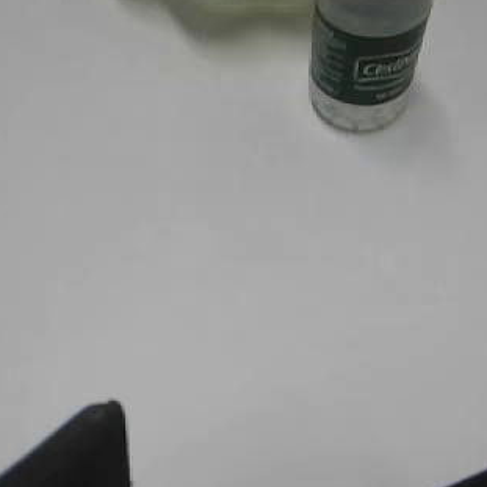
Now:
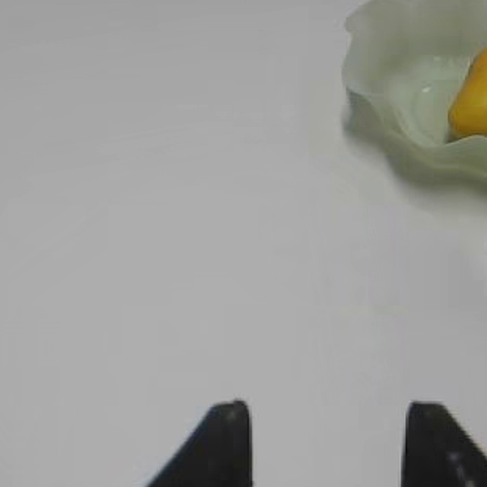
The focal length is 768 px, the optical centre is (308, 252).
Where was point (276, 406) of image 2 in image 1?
[115, 329]
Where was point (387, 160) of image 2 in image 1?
[171, 14]
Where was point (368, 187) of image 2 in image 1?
[158, 51]
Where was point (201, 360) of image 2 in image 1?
[20, 304]
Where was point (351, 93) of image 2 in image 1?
out of view
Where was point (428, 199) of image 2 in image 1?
[226, 50]
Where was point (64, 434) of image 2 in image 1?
out of view
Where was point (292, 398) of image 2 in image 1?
[130, 316]
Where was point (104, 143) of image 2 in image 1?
out of view
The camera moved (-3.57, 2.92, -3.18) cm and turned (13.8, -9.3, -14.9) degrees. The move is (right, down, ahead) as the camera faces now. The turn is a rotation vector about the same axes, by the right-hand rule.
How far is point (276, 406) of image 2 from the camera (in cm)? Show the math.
Same point in image 1: (115, 329)
Lens distortion: small
With the camera's turn undone = (115, 329) rotated by (-13.8, 9.3, 14.9) degrees = (199, 479)
Shift in x = 199 − 276 = -77 px
Pixels from centre = 199 − 308 = -109 px
Depth = (focal length × move right − pixels from centre × move ahead) / shift = (768 × (-3.57) − (-109) × (-3.18)) / (-77) = (-2741.76 − 346.62) / (-77) = -3088.38 / (-77) = 40.1 cm
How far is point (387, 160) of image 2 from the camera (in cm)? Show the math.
Same point in image 1: (171, 14)
Lens distortion: small
With the camera's turn undone = (171, 14) rotated by (-13.8, 9.3, 14.9) degrees = (338, 196)
Shift in x = 338 − 387 = -49 px
Pixels from centre = 338 − 308 = 30 px
Depth = (focal length × move right − pixels from centre × move ahead) / shift = (768 × (-3.57) − 30 × (-3.18)) / (-49) = (-2741.76 − (-95.4)) / (-49) = -2646.36 / (-49) = 54.0 cm
